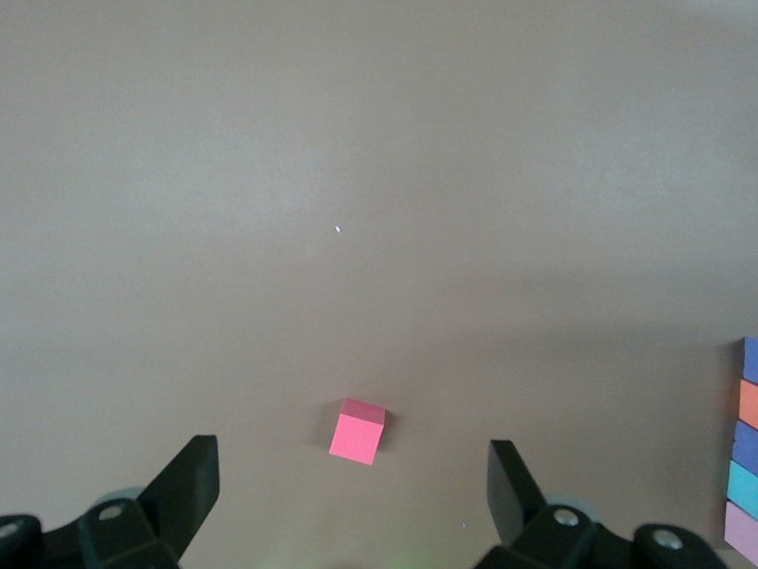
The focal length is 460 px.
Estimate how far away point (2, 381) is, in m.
0.675
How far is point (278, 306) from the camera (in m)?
0.649
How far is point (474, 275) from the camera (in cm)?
63.5
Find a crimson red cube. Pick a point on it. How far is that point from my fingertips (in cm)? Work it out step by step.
Where the fingertips would meet: pixel (353, 463), depth ≈ 16.4 cm
Crimson red cube: pixel (357, 432), depth ≈ 61.6 cm
Forward = object depth − fingertip depth = 61.6 − 16.4 = 45.2 cm
Right of the fingertips ≈ -2.4 cm
Down from the fingertips ≈ 12.9 cm
Distance = √(forward² + right² + down²) = √(45.2² + (-2.4)² + 12.9²) = 47.1 cm
